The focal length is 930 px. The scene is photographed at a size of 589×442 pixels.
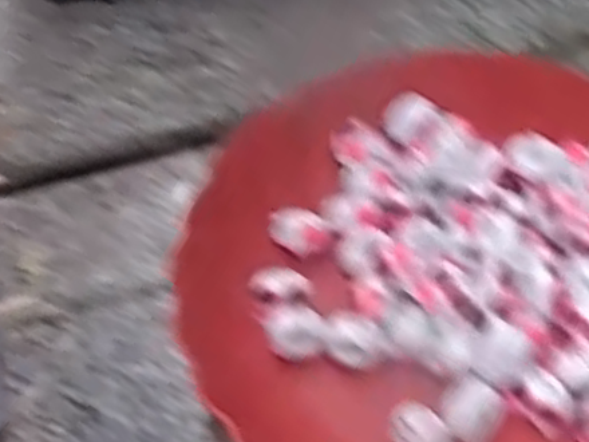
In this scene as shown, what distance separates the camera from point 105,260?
1.544 feet

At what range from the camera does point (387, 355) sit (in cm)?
41.4

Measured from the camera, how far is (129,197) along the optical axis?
50.6 cm

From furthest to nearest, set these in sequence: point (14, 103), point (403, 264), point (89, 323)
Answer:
point (14, 103)
point (89, 323)
point (403, 264)

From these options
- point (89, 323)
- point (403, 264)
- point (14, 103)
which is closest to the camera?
point (403, 264)

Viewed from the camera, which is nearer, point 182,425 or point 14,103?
point 182,425

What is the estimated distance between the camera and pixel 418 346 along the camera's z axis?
15.93 inches

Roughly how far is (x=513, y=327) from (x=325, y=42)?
9.25 inches

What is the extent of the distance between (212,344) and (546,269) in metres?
0.155

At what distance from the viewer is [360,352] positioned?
1.351 ft

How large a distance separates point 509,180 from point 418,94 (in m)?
0.064

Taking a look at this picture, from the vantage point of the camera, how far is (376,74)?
1.531ft

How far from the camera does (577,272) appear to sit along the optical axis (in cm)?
42.1

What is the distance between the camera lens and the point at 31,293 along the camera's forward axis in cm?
46.3

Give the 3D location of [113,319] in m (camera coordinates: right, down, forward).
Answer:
(-0.086, 0.047, 0.451)

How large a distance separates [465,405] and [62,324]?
7.68 inches

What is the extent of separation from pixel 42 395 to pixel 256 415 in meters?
0.114

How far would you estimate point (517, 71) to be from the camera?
46.5cm

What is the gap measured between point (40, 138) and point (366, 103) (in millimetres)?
177

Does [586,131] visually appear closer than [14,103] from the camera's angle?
Yes

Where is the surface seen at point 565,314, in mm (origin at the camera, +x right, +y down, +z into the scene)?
(120, 41, 404)

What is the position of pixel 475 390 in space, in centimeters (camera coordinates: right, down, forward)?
(7.7, 7.2, 38.7)

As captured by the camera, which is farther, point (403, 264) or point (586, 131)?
point (586, 131)
